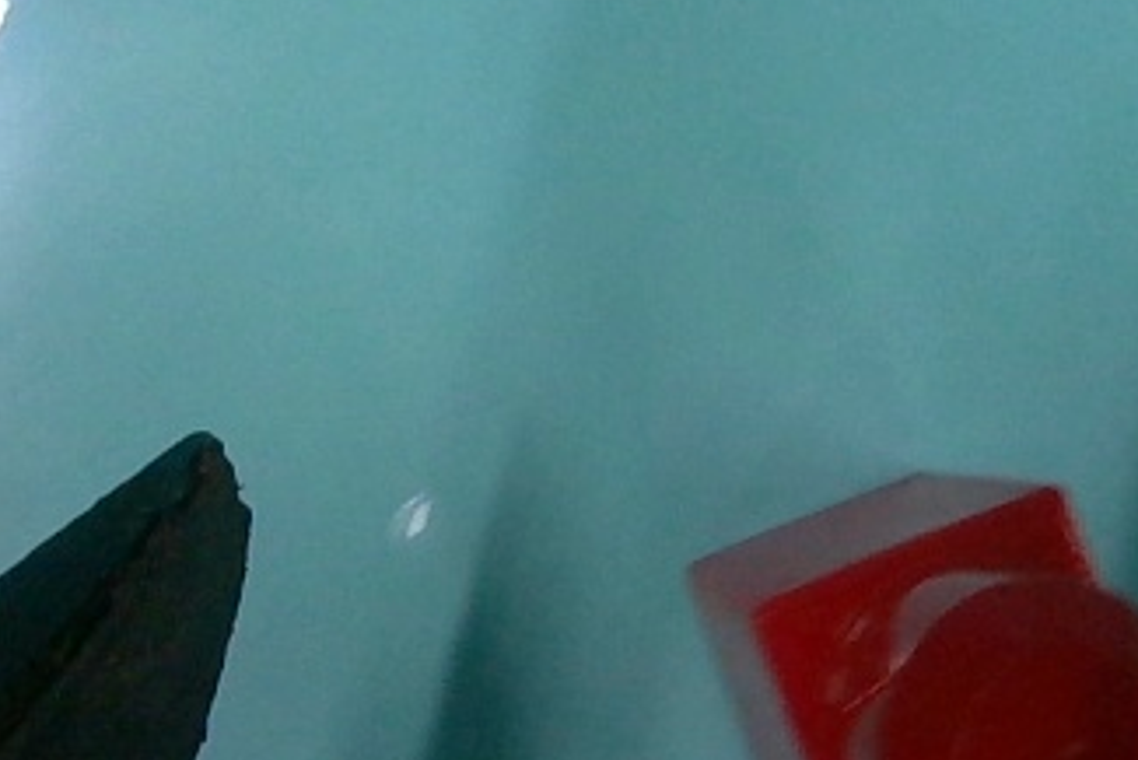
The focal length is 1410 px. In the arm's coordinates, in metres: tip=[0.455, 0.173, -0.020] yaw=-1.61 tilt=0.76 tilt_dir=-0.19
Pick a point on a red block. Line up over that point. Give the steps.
Red block: at (968, 712)
Going straight down, the gripper lands at: (700, 520)
Error right in the image ≈ 0.008 m
Error up in the image ≈ -0.012 m
Image right, in the arm's axes = (cos(yaw), sin(yaw)) = (cos(-1.61), sin(-1.61)) = (-0.039, -0.999)
Image up, in the arm's axes = (-sin(yaw), cos(yaw)) = (0.999, -0.039)
Move = error right × image right + error up × image up = 0.008 × (-0.039, -0.999) + (-0.012) × (0.999, -0.039) = (-0.012, -0.008) m
Goal = tip + move = (0.455, 0.173) + (-0.012, -0.008) = (0.443, 0.165) m
Distance to move = √((-0.012)² + (-0.008)²) = 0.014 m
Already lined up (within 0.02 m)? 0.014 < 0.02, so yes
